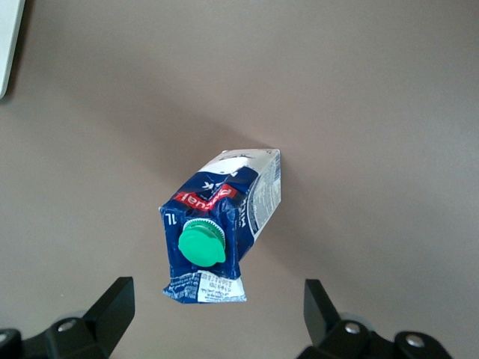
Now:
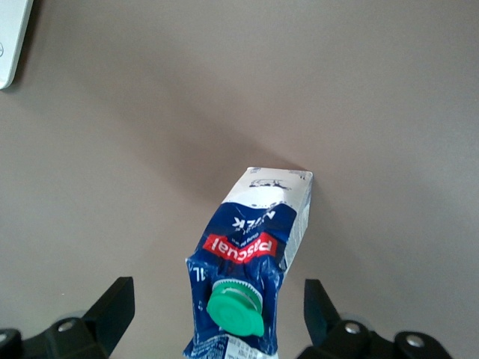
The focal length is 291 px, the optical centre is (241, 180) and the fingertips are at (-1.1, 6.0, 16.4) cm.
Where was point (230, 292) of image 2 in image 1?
[195, 227]
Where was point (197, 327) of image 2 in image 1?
[172, 264]
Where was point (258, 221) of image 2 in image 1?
[224, 181]
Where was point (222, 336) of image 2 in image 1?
[196, 274]
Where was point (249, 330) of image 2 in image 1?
[214, 259]
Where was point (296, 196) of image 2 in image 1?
[259, 163]
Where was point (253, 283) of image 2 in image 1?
[214, 219]
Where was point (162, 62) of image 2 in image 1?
[139, 64]
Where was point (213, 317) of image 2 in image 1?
[185, 254]
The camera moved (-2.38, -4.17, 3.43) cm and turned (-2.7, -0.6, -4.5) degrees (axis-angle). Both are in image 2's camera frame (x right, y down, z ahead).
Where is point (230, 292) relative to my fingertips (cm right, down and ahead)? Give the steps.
In image 1: (195, 227)
Lens distortion: small
Corrected for the turn = (195, 227) rotated by (2.7, 0.6, 4.5) degrees = (195, 209)
Shift in y = 209 − 292 = -83 px
Pixels from centre = 209 − 180 = 29 px
Depth = (focal length × move down − pixels from centre × move ahead) / shift = (291 × (-4.17) − 29 × 3.43) / (-83) = (-1213.47 − 99.47) / (-83) = -1312.94 / (-83) = 15.8 cm
Right of the camera = (x − centre x) × depth / focal length = (230 − 241) × 15.8 / 291 = -0.6 cm
Down from the camera = (y − centre y) × depth / focal length = (292 − 180) × 15.8 / 291 = 6.1 cm
Offset = (right, down, depth) − fingertips = (-0.6, 6.1, 15.8) − (-1.1, 6.0, 16.4) = (0.5, 0.1, -0.6) cm
Between the fingers? yes
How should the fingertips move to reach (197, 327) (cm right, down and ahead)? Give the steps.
In image 1: (172, 264)
Lens distortion: small
Corrected for the turn = (172, 264) rotated by (2.7, 0.6, 4.5) degrees = (170, 244)
Shift in y = 244 − 327 = -83 px
Pixels from centre = 244 − 180 = 64 px
Depth = (focal length × move down − pixels from centre × move ahead) / shift = (291 × (-4.17) − 64 × 3.43) / (-83) = (-1213.47 − 219.52) / (-83) = -1432.99 / (-83) = 17.3 cm
Right of the camera = (x − centre x) × depth / focal length = (197 − 241) × 17.3 / 291 = -2.6 cm
Down from the camera = (y − centre y) × depth / focal length = (327 − 180) × 17.3 / 291 = 8.7 cm
Offset = (right, down, depth) − fingertips = (-2.6, 8.7, 17.3) − (-1.1, 6.0, 16.4) = (-1.5, 2.7, 0.9) cm
Between the fingers? no
